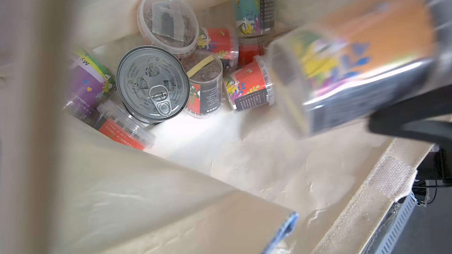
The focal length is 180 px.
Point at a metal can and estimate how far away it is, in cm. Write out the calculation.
Position in the image: (151, 76)
Opposite edges: (121, 97), (183, 69)
Apparent size = sqrt((183 - 121)**2 + (97 - 69)**2) = 68 px
Real size ~ 7.3 cm
Depth = focal length * real size / apparent size = 180 * 7.3 / 68 = 19.3 cm
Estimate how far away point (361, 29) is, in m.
0.074
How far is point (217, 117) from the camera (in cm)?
28.5
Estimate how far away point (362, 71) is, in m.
0.075
